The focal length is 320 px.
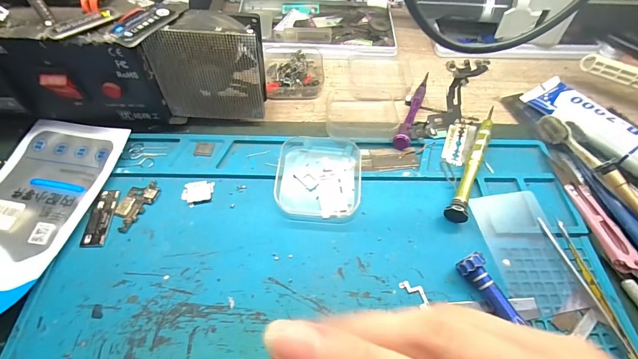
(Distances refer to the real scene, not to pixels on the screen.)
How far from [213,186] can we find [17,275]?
5.06 inches

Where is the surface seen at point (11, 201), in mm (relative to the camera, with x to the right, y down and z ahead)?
(-220, 16, 231)

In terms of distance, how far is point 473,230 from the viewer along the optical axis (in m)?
0.233

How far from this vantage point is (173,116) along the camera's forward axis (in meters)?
0.273

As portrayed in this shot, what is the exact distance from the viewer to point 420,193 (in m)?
0.255

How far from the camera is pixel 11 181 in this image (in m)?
0.243

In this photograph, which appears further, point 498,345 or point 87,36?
point 87,36

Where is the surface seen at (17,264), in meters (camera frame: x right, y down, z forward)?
(-0.192, 0.055, 0.206)

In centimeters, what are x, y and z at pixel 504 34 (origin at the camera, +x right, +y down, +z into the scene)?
(19.1, -15.0, 33.3)

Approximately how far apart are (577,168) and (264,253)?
0.267m

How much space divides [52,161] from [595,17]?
2.279 feet

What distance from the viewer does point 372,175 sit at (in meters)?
0.258

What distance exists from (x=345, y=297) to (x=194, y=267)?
10.2 cm

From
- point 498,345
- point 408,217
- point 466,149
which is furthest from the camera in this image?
point 466,149

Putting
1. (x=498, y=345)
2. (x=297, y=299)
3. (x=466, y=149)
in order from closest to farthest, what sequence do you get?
(x=498, y=345), (x=297, y=299), (x=466, y=149)

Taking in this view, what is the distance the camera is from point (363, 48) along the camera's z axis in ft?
1.136

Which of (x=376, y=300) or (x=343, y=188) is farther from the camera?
(x=343, y=188)

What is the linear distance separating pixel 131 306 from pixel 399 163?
216 millimetres

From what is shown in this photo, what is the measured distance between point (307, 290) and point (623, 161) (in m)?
0.278

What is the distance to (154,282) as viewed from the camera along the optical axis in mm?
209

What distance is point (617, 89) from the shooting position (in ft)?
1.087

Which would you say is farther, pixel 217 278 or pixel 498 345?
pixel 217 278

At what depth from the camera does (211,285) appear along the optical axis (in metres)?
0.209
